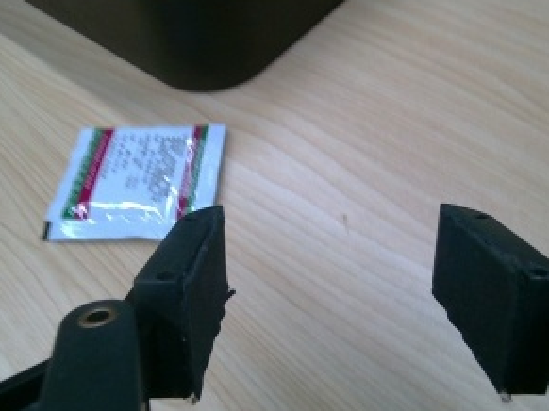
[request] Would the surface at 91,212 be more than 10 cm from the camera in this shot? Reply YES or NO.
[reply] YES
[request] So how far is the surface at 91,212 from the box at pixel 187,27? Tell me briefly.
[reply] 10 cm or so.
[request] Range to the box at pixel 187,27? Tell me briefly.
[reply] It's 21 cm away.
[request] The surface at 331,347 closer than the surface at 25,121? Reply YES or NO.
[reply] YES
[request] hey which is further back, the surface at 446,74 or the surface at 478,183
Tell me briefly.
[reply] That would be the surface at 446,74.
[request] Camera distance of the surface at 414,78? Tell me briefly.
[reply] Estimated at 24 cm.
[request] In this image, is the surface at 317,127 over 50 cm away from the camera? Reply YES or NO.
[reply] NO
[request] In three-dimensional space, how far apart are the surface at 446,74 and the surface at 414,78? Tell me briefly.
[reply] Best guess: 2 cm.
